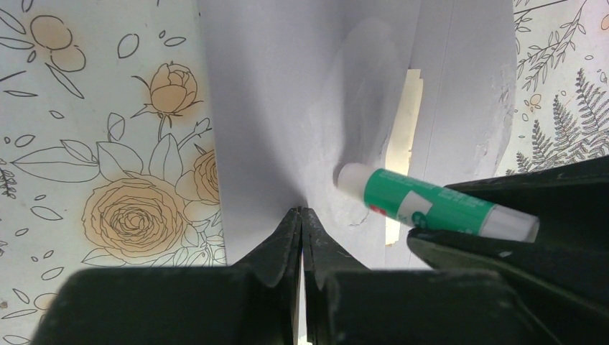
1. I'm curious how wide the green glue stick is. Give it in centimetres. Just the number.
1.6
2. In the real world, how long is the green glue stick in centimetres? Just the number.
7.8
